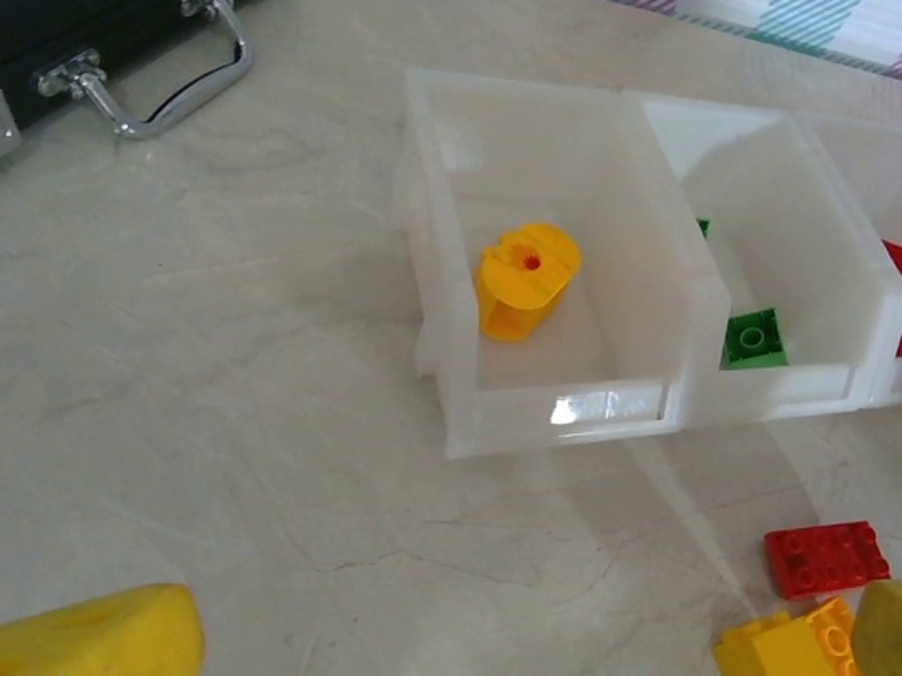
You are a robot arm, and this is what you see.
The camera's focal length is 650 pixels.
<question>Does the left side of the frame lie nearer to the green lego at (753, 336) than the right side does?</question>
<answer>no</answer>
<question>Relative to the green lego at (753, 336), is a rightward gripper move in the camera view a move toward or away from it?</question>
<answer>toward</answer>
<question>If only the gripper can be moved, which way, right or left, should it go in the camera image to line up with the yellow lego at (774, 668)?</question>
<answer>right</answer>
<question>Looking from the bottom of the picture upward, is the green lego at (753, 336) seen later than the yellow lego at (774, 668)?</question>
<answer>yes</answer>
